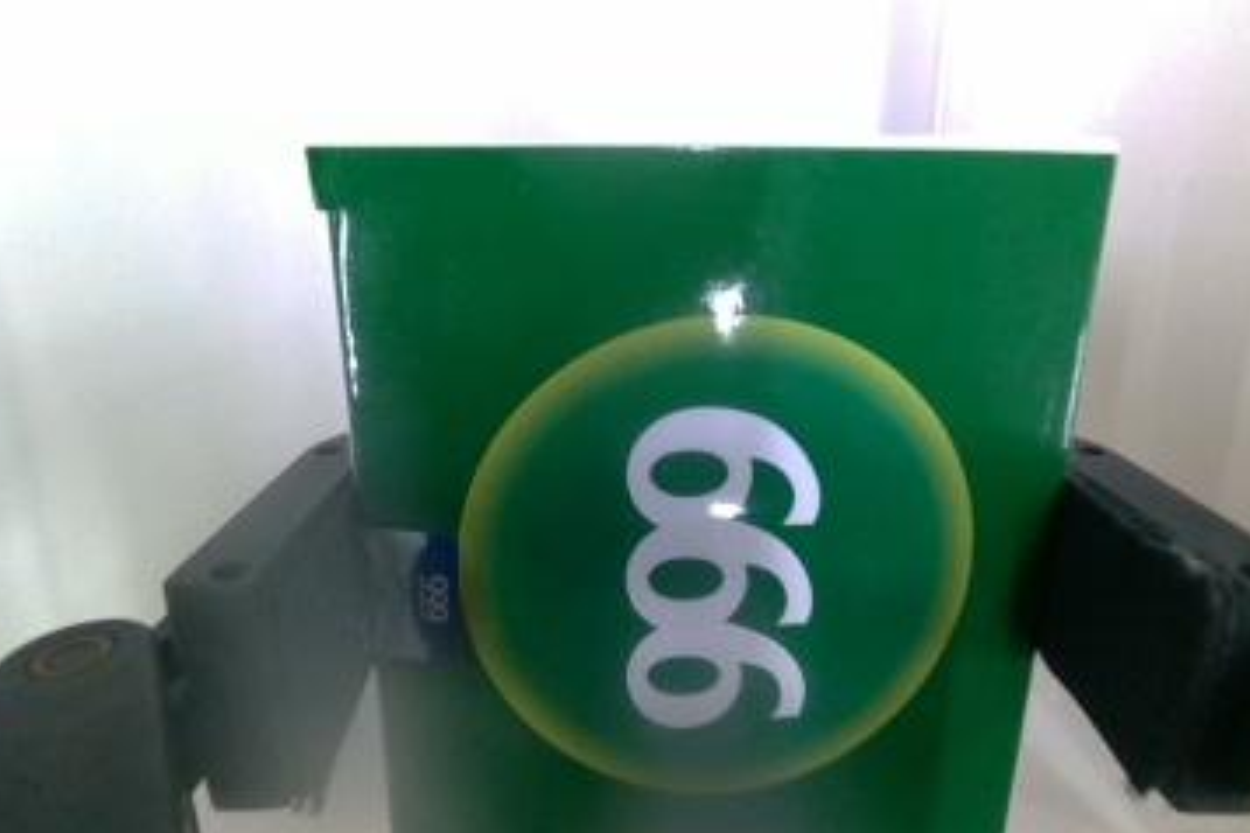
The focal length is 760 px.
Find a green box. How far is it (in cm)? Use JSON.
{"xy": [716, 358], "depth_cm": 7.3}
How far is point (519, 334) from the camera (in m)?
0.074
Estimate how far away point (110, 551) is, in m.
0.228
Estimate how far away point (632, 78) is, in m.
0.196
